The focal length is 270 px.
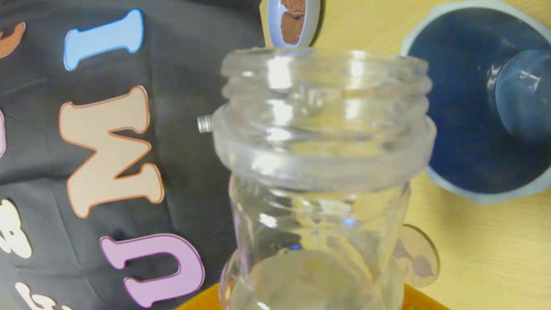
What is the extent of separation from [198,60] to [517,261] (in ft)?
2.630

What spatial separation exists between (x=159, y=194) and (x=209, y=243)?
21.2 centimetres

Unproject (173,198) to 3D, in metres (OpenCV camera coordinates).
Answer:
(-0.283, 0.132, 0.692)

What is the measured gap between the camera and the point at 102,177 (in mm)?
648

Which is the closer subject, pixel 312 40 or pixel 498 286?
pixel 498 286

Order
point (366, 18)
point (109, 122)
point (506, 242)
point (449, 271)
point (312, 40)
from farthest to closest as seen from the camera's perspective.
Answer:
point (109, 122) → point (312, 40) → point (366, 18) → point (449, 271) → point (506, 242)

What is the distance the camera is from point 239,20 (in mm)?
695

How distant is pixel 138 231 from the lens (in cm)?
67.2

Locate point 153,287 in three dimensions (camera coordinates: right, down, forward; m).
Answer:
(-0.398, 0.458, 0.679)

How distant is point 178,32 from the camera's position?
0.671m

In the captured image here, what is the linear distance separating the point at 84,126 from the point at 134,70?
0.234 metres

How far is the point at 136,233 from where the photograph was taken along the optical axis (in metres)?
0.670

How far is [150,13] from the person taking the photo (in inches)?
25.53

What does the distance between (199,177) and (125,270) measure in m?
0.425

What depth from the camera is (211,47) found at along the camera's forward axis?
69.2 centimetres

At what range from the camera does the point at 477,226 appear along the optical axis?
18.1cm

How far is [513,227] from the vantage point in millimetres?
142

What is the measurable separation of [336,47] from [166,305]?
0.914 m

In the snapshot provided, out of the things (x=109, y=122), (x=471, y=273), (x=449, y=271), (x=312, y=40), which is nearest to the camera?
(x=471, y=273)

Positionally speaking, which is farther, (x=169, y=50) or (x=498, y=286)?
(x=169, y=50)

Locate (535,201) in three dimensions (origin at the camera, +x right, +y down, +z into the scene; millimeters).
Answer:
(186, 36, 122)

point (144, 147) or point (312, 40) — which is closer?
point (312, 40)

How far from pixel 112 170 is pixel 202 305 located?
0.697m
